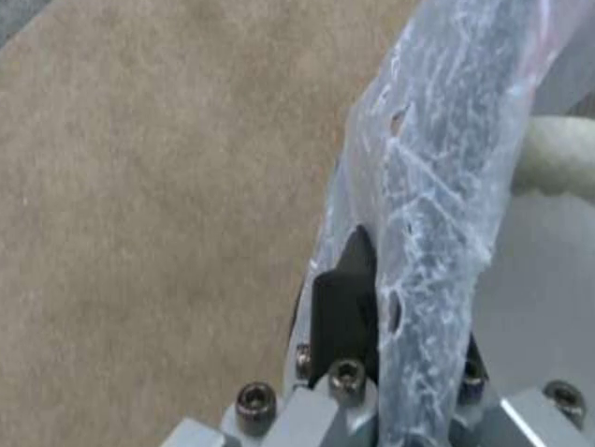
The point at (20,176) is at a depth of 54.2 cm.
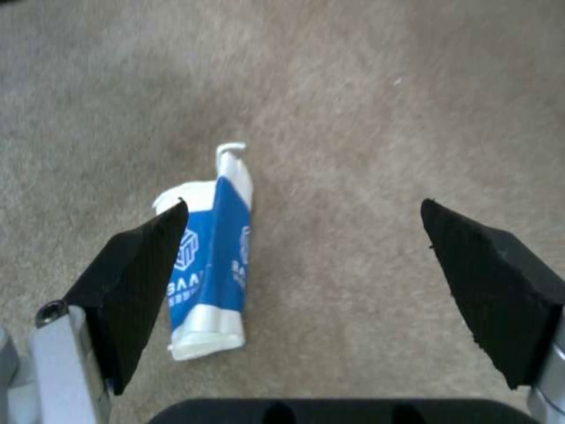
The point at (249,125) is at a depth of 36.5 cm.
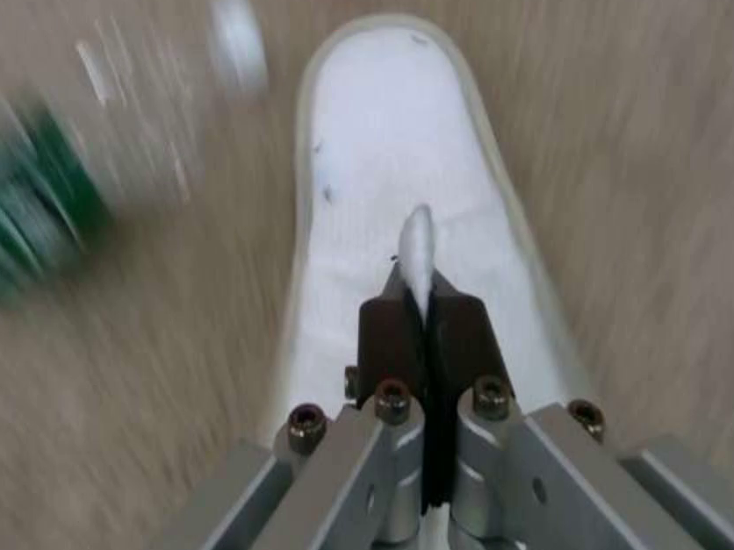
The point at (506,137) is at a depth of 25.2 cm.
